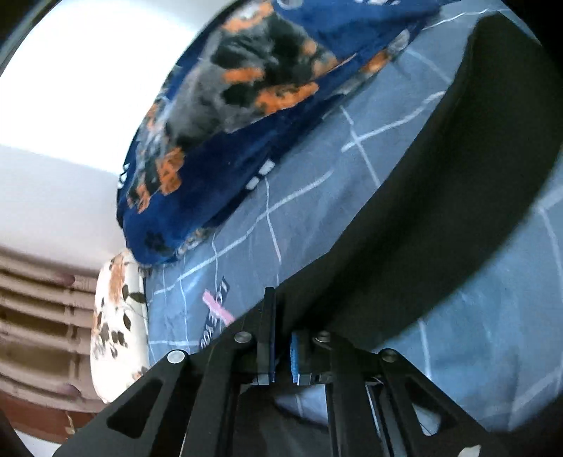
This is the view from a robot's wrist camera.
### Which object has the greater depth, the sheet at (310, 196) or the black fabric at (439, 210)?
a: the sheet
b: the black fabric
a: the sheet

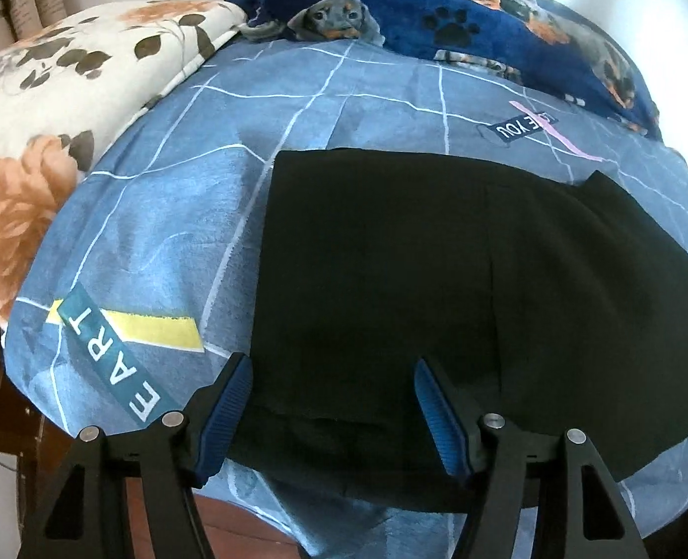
### Which object has the greater depth, the black pants at (410, 280) or the blue-grey sheet at (157, 220)?
a: the blue-grey sheet
b: the black pants
a: the blue-grey sheet

